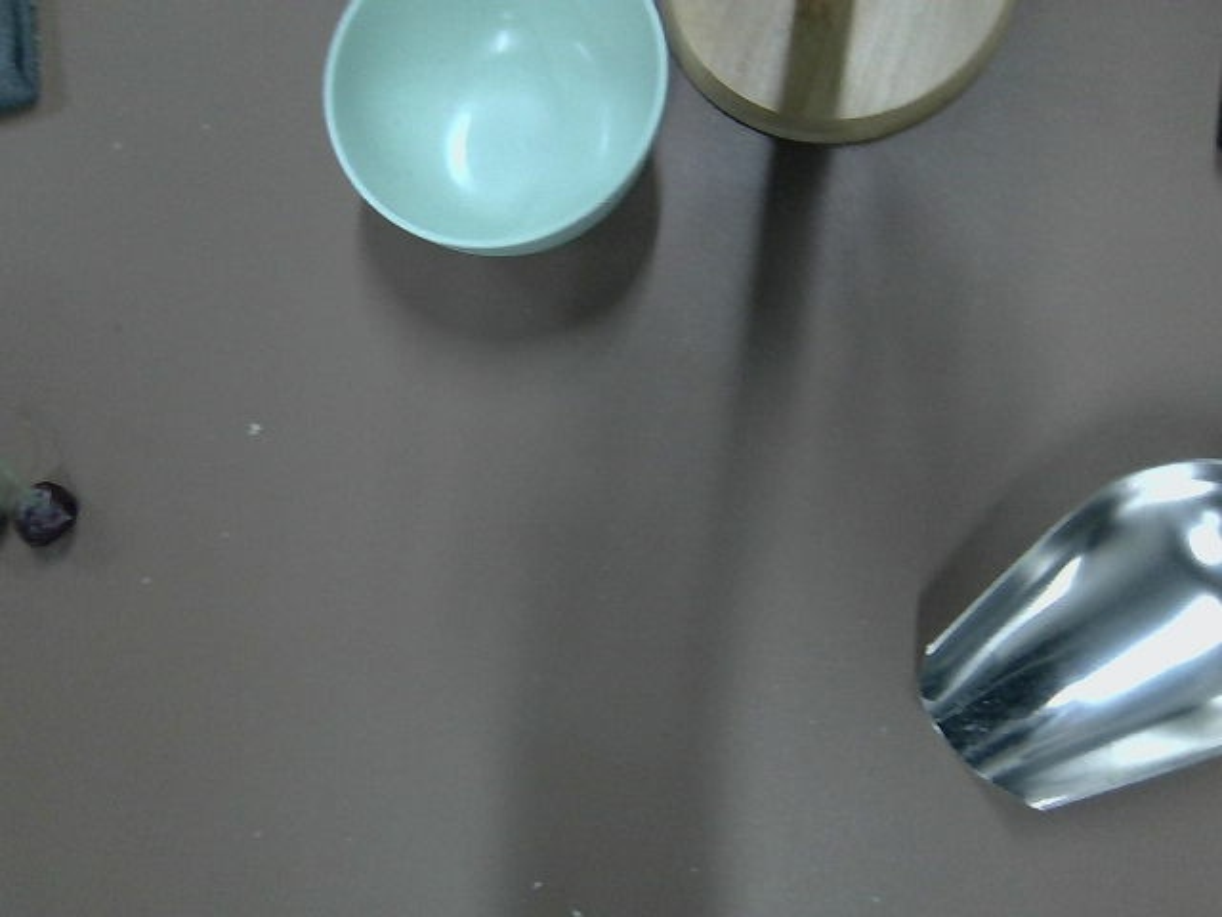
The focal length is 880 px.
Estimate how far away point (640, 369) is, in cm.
37.3
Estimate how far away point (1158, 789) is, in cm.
32.9
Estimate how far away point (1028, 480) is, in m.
0.347
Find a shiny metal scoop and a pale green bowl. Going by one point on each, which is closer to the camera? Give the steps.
Shiny metal scoop: at (1072, 686), depth ≈ 32.1 cm
Pale green bowl: at (493, 123), depth ≈ 38.5 cm
Comparison: 32.1 < 38.5
Closer: shiny metal scoop
